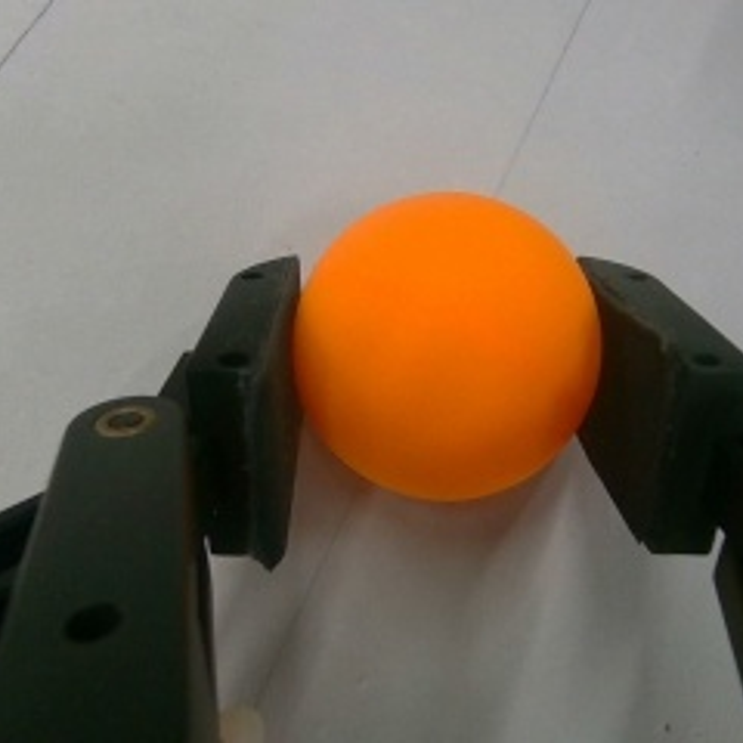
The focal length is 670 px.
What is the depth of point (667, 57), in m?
0.136
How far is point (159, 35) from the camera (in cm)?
12.7
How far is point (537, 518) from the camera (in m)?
0.106
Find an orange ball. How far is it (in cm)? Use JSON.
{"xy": [444, 335], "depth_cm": 6.6}
